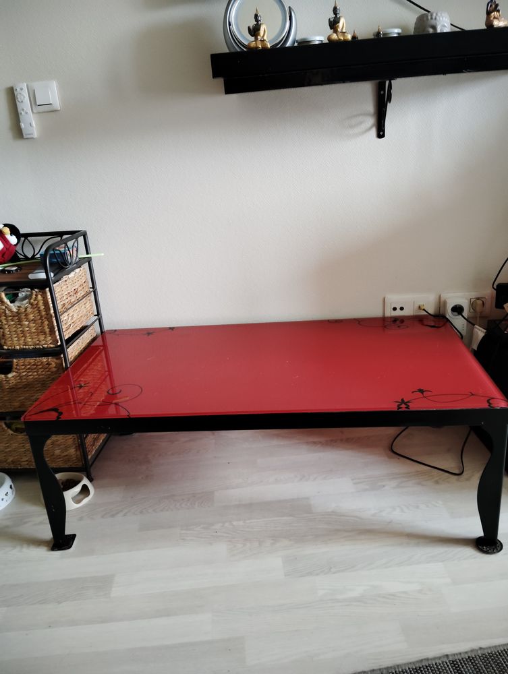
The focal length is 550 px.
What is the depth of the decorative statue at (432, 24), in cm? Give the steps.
Endpoints: (413, 26), (451, 24)
Actual size ≈ 9.5 cm
Size in the image = √((451 - 413)² + (26 - 24)²) = 38 px
Depth = focal length × actual size / size in the image = 550 × 9.5 / 38 = 137.5 cm
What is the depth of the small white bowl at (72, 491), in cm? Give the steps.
Endpoints: (64, 472), (76, 509)
Actual size ≈ 11.3 cm
Size in the image = √((76 - 64)² + (509 - 472)²) = 39 px
Depth = focal length × actual size / size in the image = 550 × 11.3 / 39 = 159.4 cm
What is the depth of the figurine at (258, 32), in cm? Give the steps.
Endpoints: (256, 9), (259, 49)
Actual size ≈ 10.0 cm
Size in the image = √((259 - 256)² + (49 - 9)²) = 40 px
Depth = focal length × actual size / size in the image = 550 × 10.0 / 40 = 137.5 cm
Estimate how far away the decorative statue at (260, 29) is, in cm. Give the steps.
Endpoints: (256, 9), (259, 49)
Actual size ≈ 10.1 cm
Size in the image = √((259 - 256)² + (49 - 9)²) = 40 px
Depth = focal length × actual size / size in the image = 550 × 10.1 / 40 = 138.9 cm
